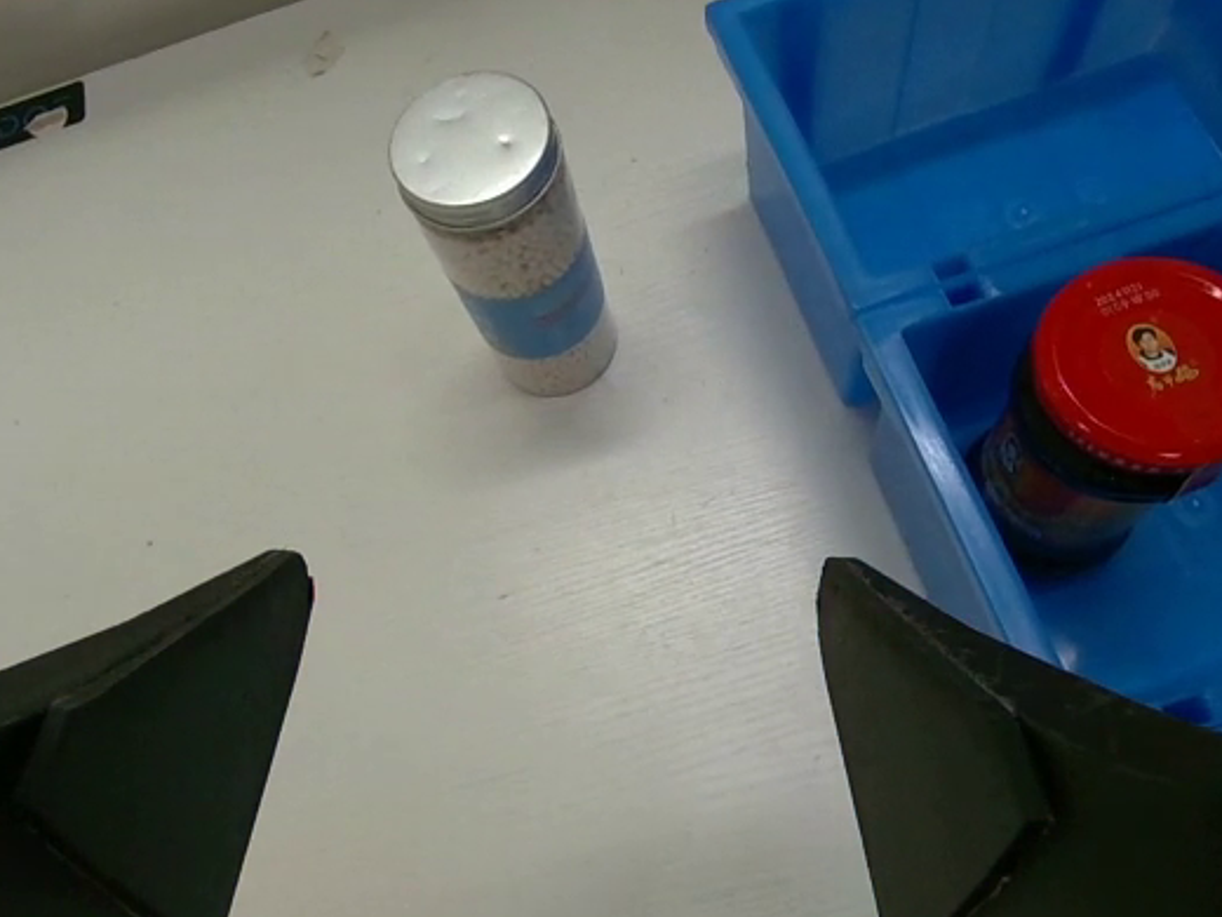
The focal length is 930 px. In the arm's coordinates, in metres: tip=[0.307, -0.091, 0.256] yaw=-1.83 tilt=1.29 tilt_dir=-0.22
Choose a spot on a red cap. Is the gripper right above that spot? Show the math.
Red cap: at (1164, 367)
Spot straight below the gripper: (666, 749)
Offset right in the image: about 0.151 m
Offset up in the image: about 0.085 m
Image right, in the arm's axes = (cos(yaw), sin(yaw)) = (cos(-1.83), sin(-1.83)) = (-0.256, -0.967)
Image up, in the arm's axes = (-sin(yaw), cos(yaw)) = (0.967, -0.256)
Move = offset right * image right + offset up * image up = 0.151 * (-0.256, -0.967) + 0.085 * (0.967, -0.256) = (0.044, -0.168) m
Goal = tip + move = (0.307, -0.091) + (0.044, -0.168) = (0.351, -0.259) m
Distance to move = sqrt(0.044^2 + (-0.168)^2) = 0.174 m
Lined up (within 0.02 m)? 0.174 >= 0.02, so no
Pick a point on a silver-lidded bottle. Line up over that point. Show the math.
Silver-lidded bottle: at (475, 146)
Spot straight below the gripper: (666, 749)
Offset right in the image: about -0.049 m
Offset up in the image: about 0.180 m
Image right, in the arm's axes = (cos(yaw), sin(yaw)) = (cos(-1.83), sin(-1.83)) = (-0.256, -0.967)
Image up, in the arm's axes = (-sin(yaw), cos(yaw)) = (0.967, -0.256)
Move = offset right * image right + offset up * image up = -0.049 * (-0.256, -0.967) + 0.180 * (0.967, -0.256) = (0.187, 0.001) m
Goal = tip + move = (0.307, -0.091) + (0.187, 0.001) = (0.494, -0.090) m
Distance to move = sqrt(0.187^2 + 0.001^2) = 0.187 m
Lined up before the move (within 0.02 m)? 0.187 >= 0.02, so no
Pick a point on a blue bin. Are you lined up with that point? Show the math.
Blue bin: at (1014, 97)
Spot straight below the gripper: (666, 749)
Offset right in the image: about 0.181 m
Offset up in the image: about 0.302 m
Image right, in the arm's axes = (cos(yaw), sin(yaw)) = (cos(-1.83), sin(-1.83)) = (-0.256, -0.967)
Image up, in the arm's axes = (-sin(yaw), cos(yaw)) = (0.967, -0.256)
Move = offset right * image right + offset up * image up = 0.181 * (-0.256, -0.967) + 0.302 * (0.967, -0.256) = (0.246, -0.252) m
Goal = tip + move = (0.307, -0.091) + (0.246, -0.252) = (0.553, -0.343) m
Distance to move = sqrt(0.246^2 + (-0.252)^2) = 0.352 m
Lined up (within 0.02 m)? 0.352 >= 0.02, so no
